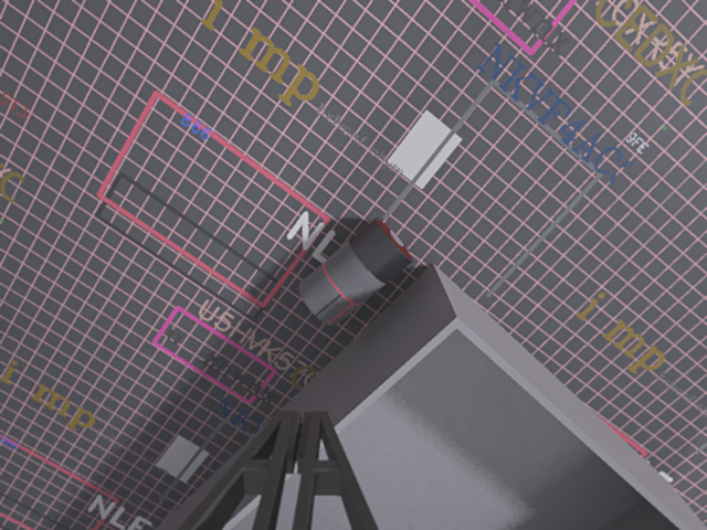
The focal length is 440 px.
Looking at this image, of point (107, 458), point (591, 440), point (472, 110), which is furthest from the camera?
point (107, 458)

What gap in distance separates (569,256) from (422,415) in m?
0.14

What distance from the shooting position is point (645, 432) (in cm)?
30.7

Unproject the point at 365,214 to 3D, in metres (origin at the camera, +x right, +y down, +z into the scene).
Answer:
(0.007, -0.030, 0.265)

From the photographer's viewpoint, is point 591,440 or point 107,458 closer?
point 591,440

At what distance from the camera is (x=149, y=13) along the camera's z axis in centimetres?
23.4

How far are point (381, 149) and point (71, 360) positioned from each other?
0.25 meters

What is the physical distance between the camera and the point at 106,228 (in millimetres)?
272

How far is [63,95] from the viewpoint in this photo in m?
0.25

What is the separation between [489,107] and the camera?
24.3 cm

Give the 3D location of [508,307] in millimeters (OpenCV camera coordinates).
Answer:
(99, 27, 281)

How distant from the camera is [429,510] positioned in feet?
1.09

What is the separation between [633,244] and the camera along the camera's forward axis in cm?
26.5

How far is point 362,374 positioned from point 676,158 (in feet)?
0.70

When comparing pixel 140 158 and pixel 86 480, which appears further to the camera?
pixel 86 480

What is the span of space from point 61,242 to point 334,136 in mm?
183

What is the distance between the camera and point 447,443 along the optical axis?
31.1 cm

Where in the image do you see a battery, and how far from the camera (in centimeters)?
(355, 273), 24.2 centimeters
